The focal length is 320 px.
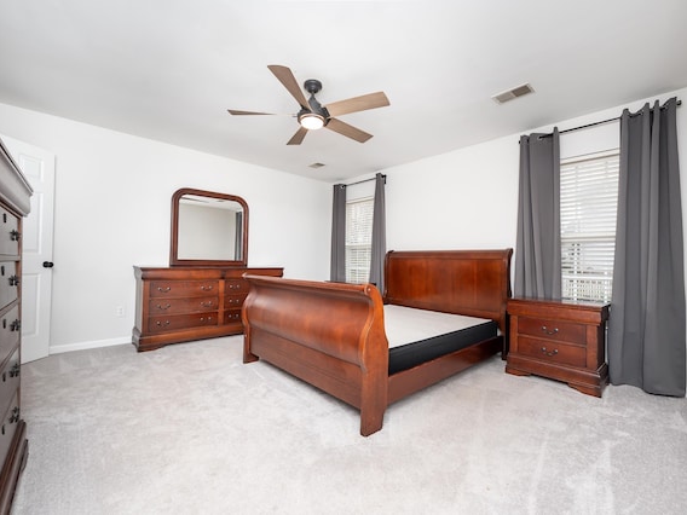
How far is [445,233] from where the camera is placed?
437 cm

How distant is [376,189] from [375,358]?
11.9 ft

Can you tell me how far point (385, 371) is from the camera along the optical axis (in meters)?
2.08

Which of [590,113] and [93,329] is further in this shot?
[93,329]

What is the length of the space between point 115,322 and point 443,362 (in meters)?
3.83

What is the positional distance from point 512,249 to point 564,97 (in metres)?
1.53

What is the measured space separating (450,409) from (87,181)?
14.6 feet

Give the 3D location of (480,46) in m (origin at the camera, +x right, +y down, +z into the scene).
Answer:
(0.95, -1.45, 2.23)

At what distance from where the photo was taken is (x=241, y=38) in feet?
7.18

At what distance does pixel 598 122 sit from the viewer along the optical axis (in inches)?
123

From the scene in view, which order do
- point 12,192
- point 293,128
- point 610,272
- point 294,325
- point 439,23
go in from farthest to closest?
point 293,128, point 610,272, point 294,325, point 439,23, point 12,192

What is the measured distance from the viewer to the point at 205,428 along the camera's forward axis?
2022 mm

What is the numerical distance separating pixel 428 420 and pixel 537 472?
66cm

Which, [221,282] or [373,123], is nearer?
[373,123]

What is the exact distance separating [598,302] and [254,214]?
4.52m

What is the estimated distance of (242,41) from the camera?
222cm

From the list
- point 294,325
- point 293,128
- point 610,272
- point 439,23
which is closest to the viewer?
point 439,23

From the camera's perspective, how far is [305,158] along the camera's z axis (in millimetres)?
4784

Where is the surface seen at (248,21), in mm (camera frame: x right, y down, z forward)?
(-597, -1486, 2038)

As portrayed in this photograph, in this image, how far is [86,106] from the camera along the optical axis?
3.26 m

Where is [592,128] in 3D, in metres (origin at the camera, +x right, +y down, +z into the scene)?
(2.47, -1.28, 3.20)

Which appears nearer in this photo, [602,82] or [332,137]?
[602,82]

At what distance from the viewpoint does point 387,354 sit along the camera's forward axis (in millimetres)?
2096
